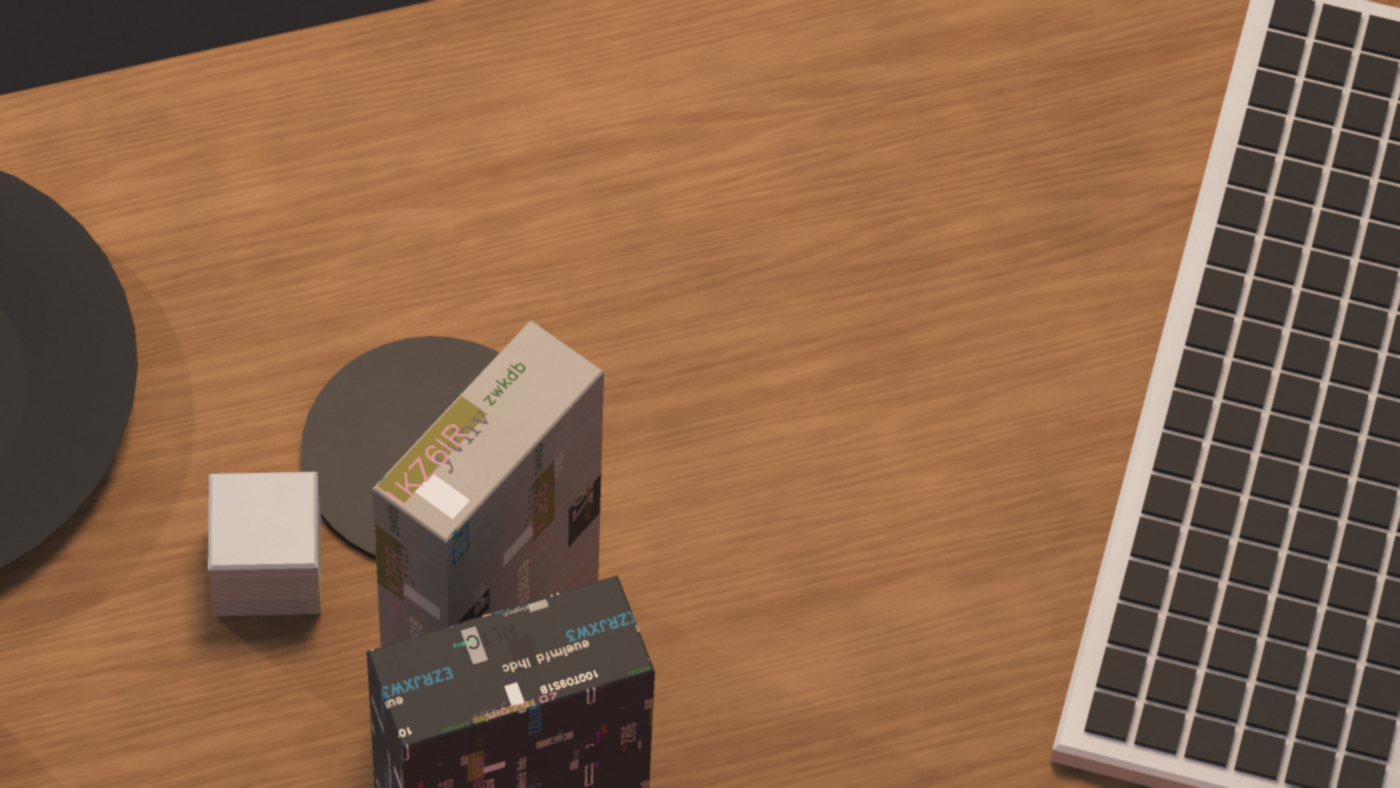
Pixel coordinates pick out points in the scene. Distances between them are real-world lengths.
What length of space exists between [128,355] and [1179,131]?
0.427 m

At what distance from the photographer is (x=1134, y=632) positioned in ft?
6.450

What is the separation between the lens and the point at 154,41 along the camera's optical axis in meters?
3.178

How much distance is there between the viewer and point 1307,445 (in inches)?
79.15

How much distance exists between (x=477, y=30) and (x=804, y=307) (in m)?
0.181

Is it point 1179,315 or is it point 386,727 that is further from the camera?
point 1179,315

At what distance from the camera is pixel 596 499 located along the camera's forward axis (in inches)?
75.47

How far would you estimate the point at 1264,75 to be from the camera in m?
2.088

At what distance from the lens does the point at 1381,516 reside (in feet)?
6.539

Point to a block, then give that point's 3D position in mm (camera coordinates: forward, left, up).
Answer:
(264,543), at (1947, 161, -55)

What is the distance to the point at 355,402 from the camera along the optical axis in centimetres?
201.9

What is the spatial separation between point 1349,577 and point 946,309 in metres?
0.194

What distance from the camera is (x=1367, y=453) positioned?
200.6cm

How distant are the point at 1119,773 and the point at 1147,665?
4.3 centimetres

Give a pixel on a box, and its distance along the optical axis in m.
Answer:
[495,494], 1.817 m

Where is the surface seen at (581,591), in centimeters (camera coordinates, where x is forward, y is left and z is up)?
(179.3, 4.0, -6.7)

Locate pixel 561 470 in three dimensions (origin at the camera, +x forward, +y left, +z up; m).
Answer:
(1.863, 0.049, -0.027)

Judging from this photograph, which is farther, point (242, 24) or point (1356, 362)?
point (242, 24)
